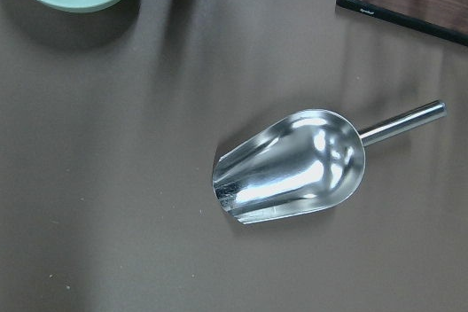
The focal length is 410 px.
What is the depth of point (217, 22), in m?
0.427
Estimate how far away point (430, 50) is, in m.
0.469
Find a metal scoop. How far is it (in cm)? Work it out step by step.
Position in the image: (300, 167)
Endpoints: (318, 110), (344, 199)
Size in pixels = √((344 - 318)² + (199 - 110)²) = 93 px
Actual size ≈ 9.1 cm
Distance = focal length · actual size / size in pixels = 410 · 9.1 / 93 = 40.1 cm
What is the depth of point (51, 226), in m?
0.384
